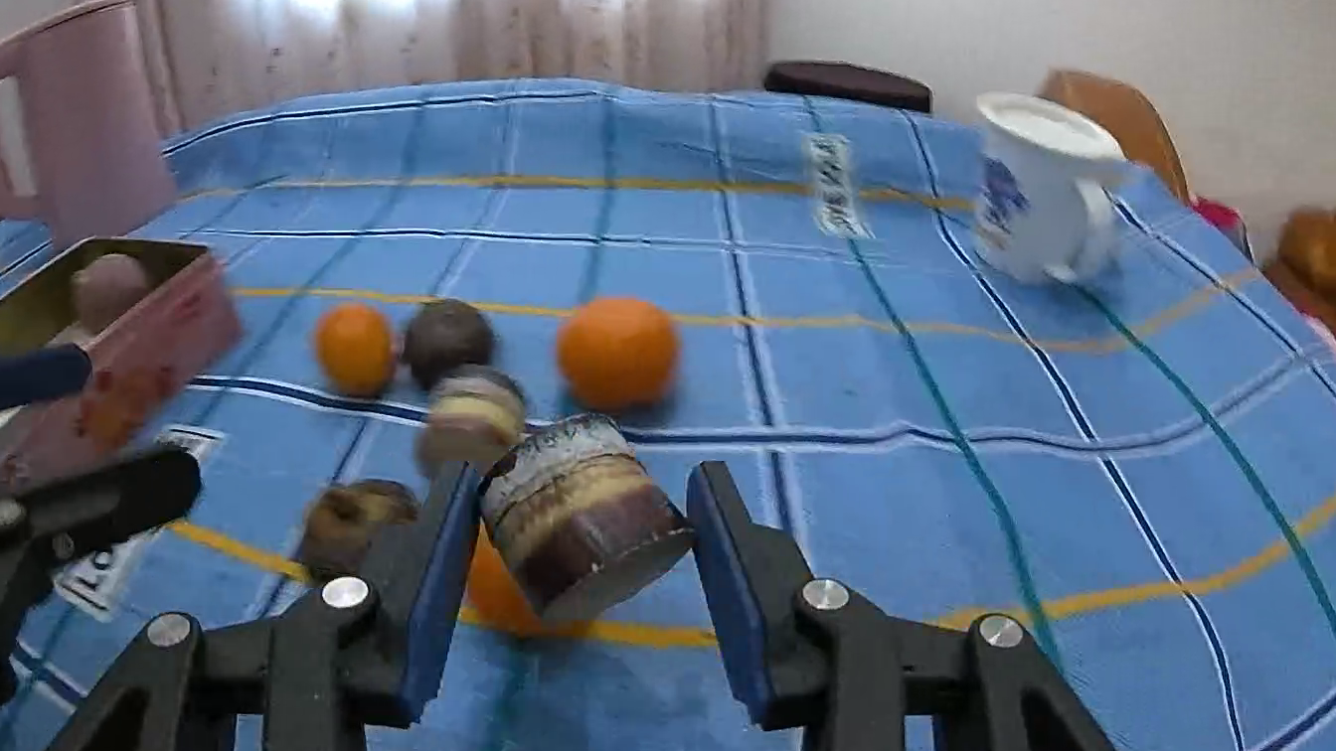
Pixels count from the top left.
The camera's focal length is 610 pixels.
If the cut purple-brown chunk were pushed straight toward the white mug, which way would it move from the camera's view, right or left?
right
Putting the white mug and the cut purple-brown chunk in a lunchbox without changing their sideways order in the image, on which side does the white mug end up: left or right?
right
